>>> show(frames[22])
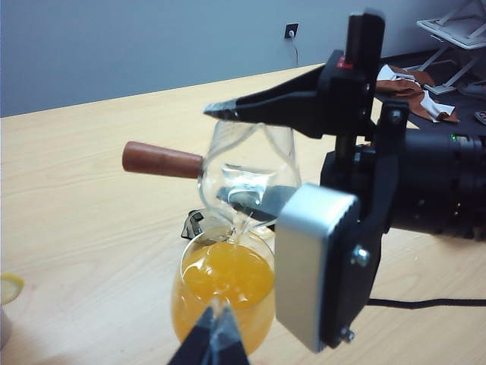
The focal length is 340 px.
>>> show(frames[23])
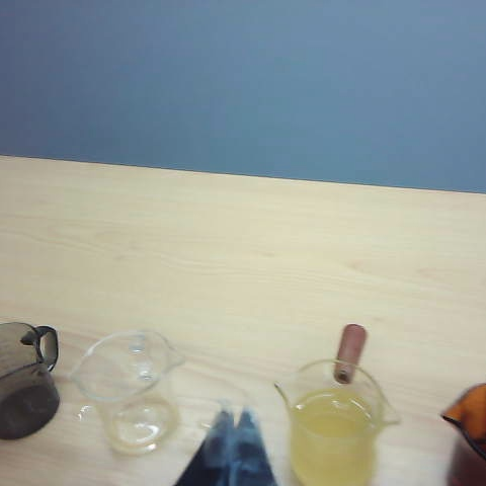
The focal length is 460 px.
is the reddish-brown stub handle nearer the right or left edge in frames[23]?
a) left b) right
b)
